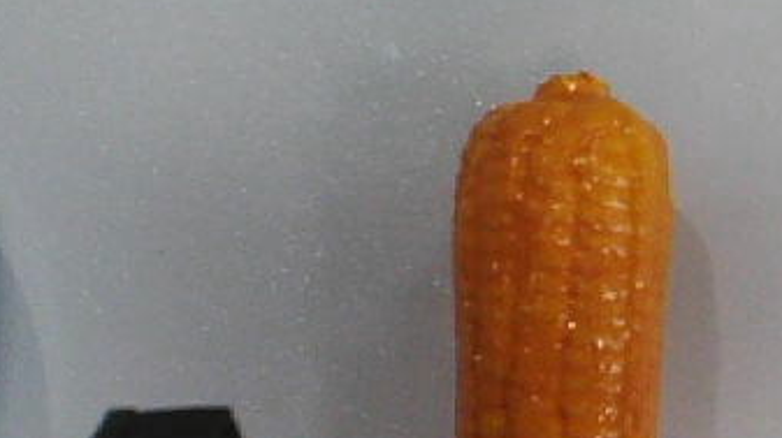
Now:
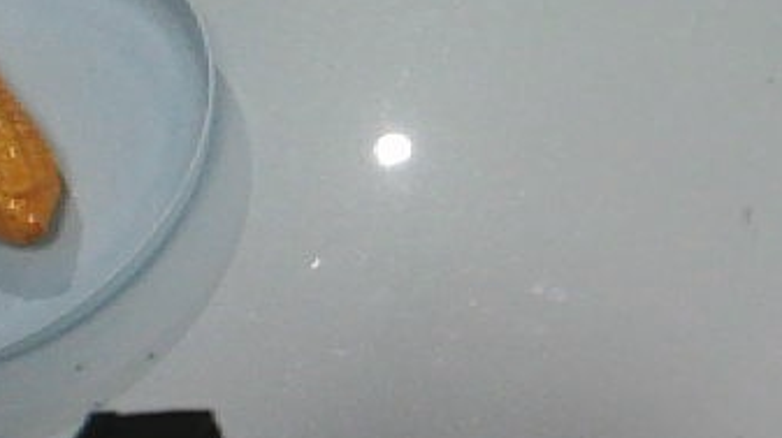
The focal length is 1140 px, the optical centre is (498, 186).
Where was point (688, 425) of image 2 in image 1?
out of view
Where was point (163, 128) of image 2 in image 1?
out of view
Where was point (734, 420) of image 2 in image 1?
out of view
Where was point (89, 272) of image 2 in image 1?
out of view
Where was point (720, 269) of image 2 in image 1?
out of view
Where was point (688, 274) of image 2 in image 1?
out of view
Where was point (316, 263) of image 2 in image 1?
out of view
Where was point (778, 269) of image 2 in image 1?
out of view
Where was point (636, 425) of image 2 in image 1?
out of view
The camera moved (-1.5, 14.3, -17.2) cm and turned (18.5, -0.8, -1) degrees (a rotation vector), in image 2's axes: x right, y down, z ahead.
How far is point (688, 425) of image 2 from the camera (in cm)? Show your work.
Same point in image 1: out of view, so can't triangulate
Depth by eye ≈ 34.4 cm
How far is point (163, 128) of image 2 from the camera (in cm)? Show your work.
Same point in image 1: out of view, so can't triangulate
Depth by eye ≈ 41.7 cm
